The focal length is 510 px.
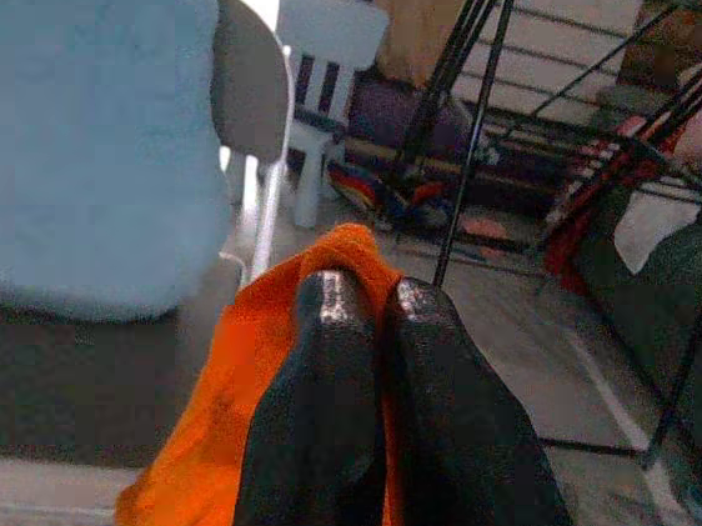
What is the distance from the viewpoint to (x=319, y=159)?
4.697 ft

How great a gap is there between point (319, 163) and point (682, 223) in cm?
91.0

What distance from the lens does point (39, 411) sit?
0.428 metres

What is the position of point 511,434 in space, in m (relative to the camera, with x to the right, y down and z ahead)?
(0.019, 0.020, 0.061)

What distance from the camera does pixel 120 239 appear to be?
50.5 centimetres

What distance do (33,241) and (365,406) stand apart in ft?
1.708

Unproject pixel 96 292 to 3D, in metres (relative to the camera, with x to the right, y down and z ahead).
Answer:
(-0.256, 0.030, 0.505)

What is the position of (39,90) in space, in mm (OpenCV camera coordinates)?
(-290, -160, 465)

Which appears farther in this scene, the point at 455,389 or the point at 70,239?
the point at 70,239

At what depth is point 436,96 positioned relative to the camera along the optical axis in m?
1.164

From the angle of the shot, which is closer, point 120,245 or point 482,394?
point 482,394

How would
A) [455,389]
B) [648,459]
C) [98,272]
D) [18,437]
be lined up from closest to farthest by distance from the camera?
[455,389] < [18,437] < [98,272] < [648,459]

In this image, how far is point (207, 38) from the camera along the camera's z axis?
0.511 m

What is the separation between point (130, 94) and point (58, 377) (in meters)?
0.276

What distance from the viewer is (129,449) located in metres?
0.422

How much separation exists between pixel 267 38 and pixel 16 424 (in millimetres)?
457

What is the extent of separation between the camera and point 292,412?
0.198ft

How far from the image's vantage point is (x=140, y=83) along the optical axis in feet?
1.594

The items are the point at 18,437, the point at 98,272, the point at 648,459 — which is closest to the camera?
the point at 18,437

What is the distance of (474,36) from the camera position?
3.332 feet

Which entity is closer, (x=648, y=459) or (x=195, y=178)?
(x=195, y=178)

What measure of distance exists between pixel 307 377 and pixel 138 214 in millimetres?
494

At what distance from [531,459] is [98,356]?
51.6 centimetres
